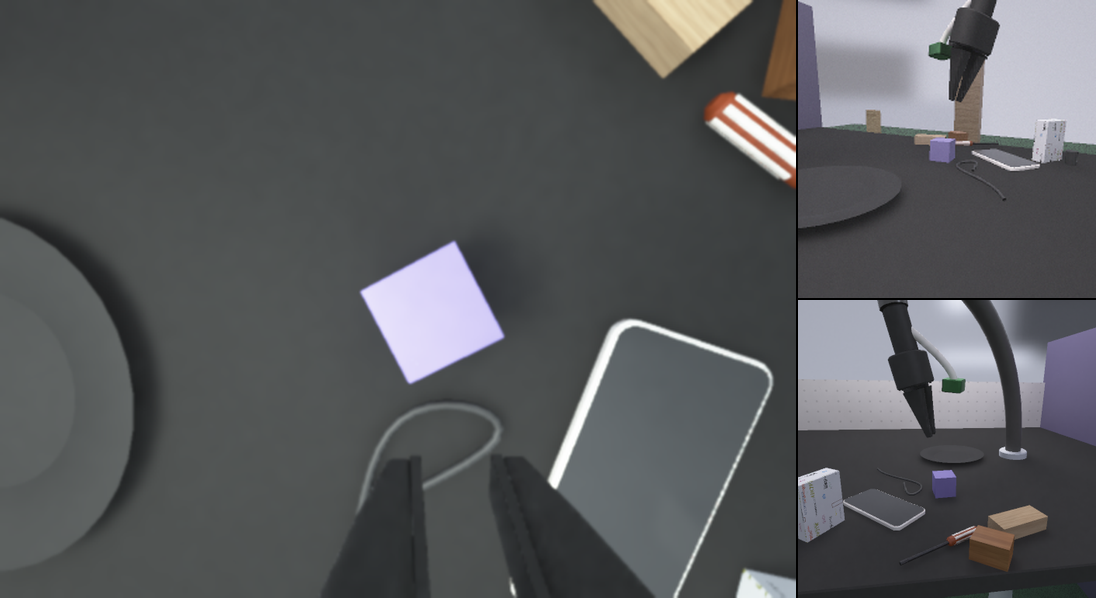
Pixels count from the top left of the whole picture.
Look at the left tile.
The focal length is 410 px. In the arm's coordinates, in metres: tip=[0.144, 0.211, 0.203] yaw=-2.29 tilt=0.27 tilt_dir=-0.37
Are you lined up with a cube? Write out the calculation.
Cube: pixel (433, 314)
Spot straight below the gripper: (448, 352)
Offset right in the picture: about -0.007 m
Offset up in the picture: about 0.026 m
Picture right, in the arm's axes = (cos(yaw), sin(yaw)) = (cos(-2.29), sin(-2.29)) = (-0.659, -0.752)
Picture up, in the arm's axes = (-sin(yaw), cos(yaw)) = (0.752, -0.659)
Move = offset right * picture right + offset up * picture up = -0.007 * (-0.659, -0.752) + 0.026 * (0.752, -0.659) = (0.024, -0.012) m
Target = tip + move = (0.144, 0.211) + (0.024, -0.012) = (0.168, 0.199) m
Length of the move = sqrt(0.024^2 + (-0.012)^2) = 0.027 m
Lined up (within 0.02 m)? 0.027 >= 0.02, so no
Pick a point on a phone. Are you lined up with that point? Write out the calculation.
Phone: pixel (658, 445)
Spot straight below the gripper: (448, 352)
Offset right in the picture: about 0.099 m
Offset up in the picture: about -0.043 m
Picture right, in the arm's axes = (cos(yaw), sin(yaw)) = (cos(-2.29), sin(-2.29)) = (-0.659, -0.752)
Picture up, in the arm's axes = (-sin(yaw), cos(yaw)) = (0.752, -0.659)
Move = offset right * picture right + offset up * picture up = 0.099 * (-0.659, -0.752) + (-0.043) * (0.752, -0.659) = (-0.098, -0.046) m
Target = tip + move = (0.144, 0.211) + (-0.098, -0.046) = (0.046, 0.165) m
Length of the move = sqrt((-0.098)^2 + (-0.046)^2) = 0.108 m
Lined up (within 0.02 m)? 0.108 >= 0.02, so no
